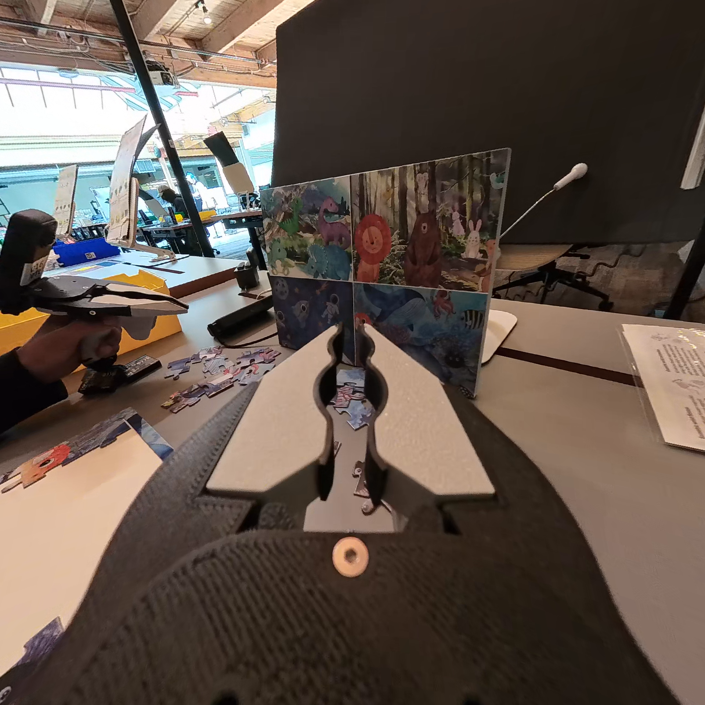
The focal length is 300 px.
how far apart point (647, 378) and point (313, 185)
1) 66.8 cm
2) 40.4 cm
2
how far between point (259, 689) and point (472, 375)
1) 14.3 cm
2) 3.5 cm
3) 7.0 cm
4) 29.2 cm
4
Check if point (566, 280) is closer to camera than point (313, 185).
1) No
2) Yes
1
Does point (418, 116) appear closer to the camera than point (259, 689) in this picture?
1) No
2) Yes
1
